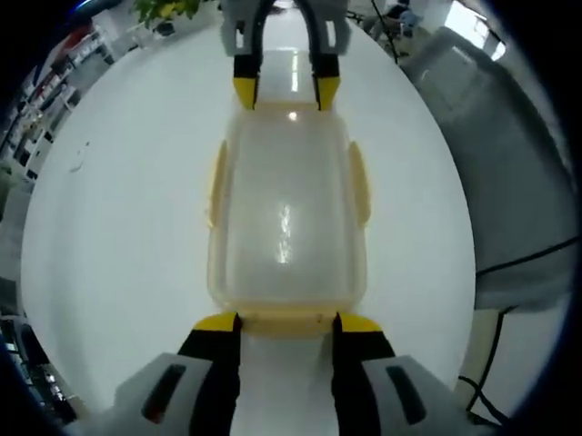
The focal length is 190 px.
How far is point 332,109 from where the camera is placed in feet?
0.570

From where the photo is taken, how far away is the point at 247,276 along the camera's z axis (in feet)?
0.414

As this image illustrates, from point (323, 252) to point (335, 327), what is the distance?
2.03 inches

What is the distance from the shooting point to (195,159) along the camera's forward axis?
157 millimetres

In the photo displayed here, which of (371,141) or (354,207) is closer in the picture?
(354,207)

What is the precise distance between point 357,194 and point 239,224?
9.1 cm

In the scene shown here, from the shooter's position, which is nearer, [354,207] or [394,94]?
[354,207]

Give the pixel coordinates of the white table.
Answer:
(118,209)

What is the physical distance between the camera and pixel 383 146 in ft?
0.528

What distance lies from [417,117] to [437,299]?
0.219 m

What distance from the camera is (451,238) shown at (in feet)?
0.444

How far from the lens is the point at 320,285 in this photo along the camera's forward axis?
0.121m

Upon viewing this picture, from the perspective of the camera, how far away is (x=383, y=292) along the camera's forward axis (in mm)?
125

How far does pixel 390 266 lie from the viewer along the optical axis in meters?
0.130

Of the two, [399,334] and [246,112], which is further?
[246,112]

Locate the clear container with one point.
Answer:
(287, 209)

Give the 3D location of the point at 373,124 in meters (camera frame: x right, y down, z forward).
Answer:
(0.091, -0.107, 0.169)

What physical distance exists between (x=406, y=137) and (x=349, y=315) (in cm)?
19.1

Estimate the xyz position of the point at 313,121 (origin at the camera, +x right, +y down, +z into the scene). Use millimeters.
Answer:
(24, -95, 157)
